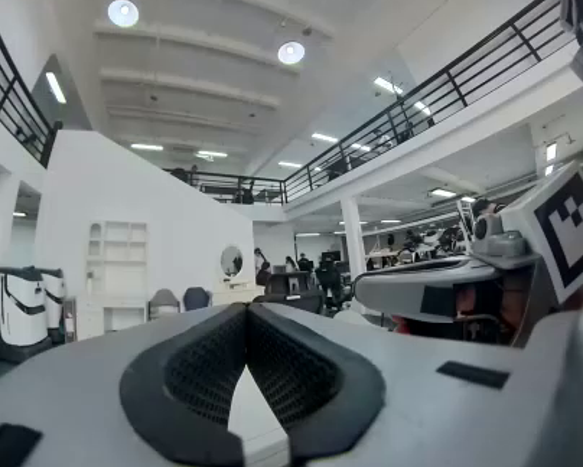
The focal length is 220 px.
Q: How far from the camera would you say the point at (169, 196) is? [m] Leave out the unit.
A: 3.40
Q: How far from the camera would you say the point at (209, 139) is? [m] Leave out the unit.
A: 6.04
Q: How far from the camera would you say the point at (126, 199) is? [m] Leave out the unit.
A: 2.91
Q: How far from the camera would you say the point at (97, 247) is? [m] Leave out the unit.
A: 2.56
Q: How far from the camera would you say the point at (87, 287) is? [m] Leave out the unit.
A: 2.39
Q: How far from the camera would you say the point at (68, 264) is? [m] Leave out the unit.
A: 2.25
